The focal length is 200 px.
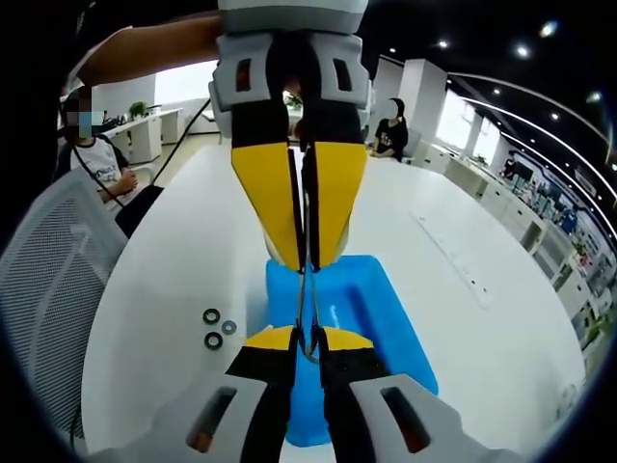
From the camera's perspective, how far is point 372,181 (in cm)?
56.0

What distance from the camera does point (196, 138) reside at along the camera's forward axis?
353.9 cm

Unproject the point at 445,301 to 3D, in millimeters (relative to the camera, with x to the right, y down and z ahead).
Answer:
(203, 98, 247)

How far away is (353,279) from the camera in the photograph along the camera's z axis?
236mm

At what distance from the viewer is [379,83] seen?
11.056ft

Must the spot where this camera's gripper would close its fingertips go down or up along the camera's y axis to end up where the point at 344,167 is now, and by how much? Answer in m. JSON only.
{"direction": "up", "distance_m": 0.087}

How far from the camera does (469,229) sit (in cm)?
45.6

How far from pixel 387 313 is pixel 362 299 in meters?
0.04

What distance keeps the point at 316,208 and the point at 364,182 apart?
0.51 m

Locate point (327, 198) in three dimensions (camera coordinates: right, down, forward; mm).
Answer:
(6, -14, 72)

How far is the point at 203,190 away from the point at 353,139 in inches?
15.72

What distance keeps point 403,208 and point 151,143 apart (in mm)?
3583

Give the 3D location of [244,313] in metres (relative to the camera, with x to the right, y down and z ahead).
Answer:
(-0.070, 0.083, 0.197)

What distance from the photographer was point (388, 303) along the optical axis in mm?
185

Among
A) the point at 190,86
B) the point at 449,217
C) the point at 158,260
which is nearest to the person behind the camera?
the point at 158,260

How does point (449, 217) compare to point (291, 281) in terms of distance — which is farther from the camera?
point (449, 217)

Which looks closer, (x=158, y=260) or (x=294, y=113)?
(x=158, y=260)

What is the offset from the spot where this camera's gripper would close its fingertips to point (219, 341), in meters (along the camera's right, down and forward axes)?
(-0.093, 0.041, 0.040)

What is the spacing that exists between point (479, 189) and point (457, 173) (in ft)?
1.51

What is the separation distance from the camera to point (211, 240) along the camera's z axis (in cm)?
27.5

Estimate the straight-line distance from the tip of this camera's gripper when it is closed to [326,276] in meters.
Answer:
0.10

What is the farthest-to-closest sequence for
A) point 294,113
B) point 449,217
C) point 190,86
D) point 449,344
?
point 190,86 → point 294,113 → point 449,217 → point 449,344

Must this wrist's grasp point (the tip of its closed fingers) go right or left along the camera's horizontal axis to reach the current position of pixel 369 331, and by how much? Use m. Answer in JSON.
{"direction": "right", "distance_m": 0.060}

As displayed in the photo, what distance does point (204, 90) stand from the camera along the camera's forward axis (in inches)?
119.96

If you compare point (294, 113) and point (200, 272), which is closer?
point (200, 272)

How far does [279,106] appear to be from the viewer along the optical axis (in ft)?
0.23

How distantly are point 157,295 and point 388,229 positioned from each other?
1.285 ft
